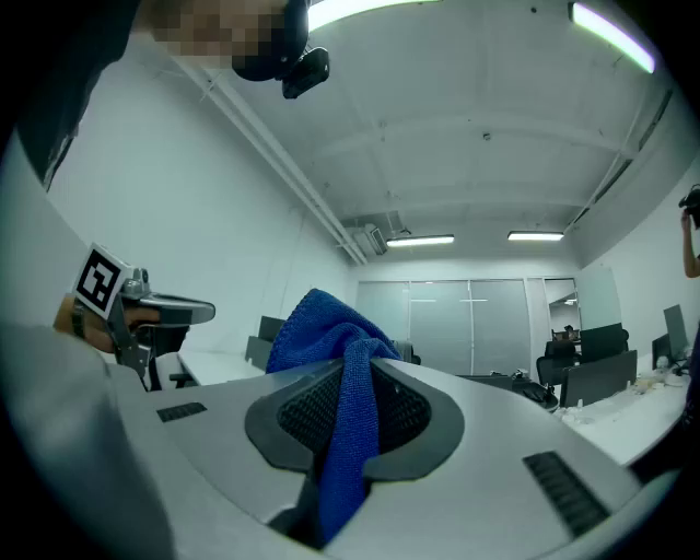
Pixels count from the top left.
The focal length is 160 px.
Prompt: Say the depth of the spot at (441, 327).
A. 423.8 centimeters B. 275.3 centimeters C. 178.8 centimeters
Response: B. 275.3 centimeters

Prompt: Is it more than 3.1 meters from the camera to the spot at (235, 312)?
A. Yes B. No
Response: B. No

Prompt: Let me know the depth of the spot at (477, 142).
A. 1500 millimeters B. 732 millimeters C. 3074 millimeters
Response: A. 1500 millimeters

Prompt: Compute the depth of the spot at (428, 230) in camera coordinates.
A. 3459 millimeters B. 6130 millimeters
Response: A. 3459 millimeters

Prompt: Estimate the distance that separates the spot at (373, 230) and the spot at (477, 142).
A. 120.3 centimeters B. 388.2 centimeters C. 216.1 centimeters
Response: C. 216.1 centimeters

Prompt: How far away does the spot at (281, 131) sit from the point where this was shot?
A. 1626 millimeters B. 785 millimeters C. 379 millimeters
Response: A. 1626 millimeters

